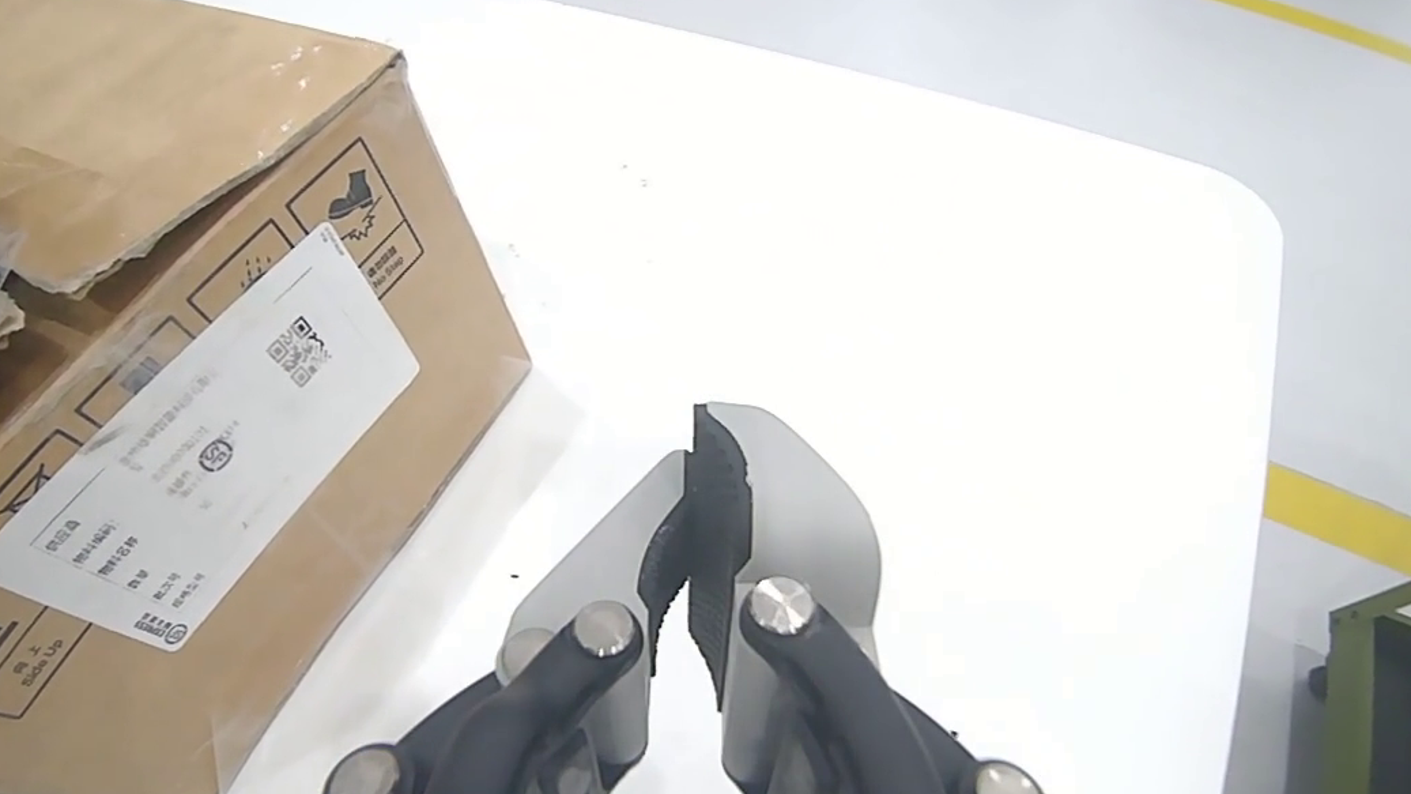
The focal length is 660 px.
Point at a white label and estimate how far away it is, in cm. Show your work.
Location: (195, 428)
Endpoints: (67, 613), (363, 273)
Apparent size = sqrt((363 - 67)**2 + (613 - 273)**2) = 451 px
True size ~ 12.9 cm
Depth = focal length * true size / apparent size = 660 * 12.9 / 451 = 18.9 cm
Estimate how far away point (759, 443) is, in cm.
11.2
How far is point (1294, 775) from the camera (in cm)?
75.3
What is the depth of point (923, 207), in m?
0.374
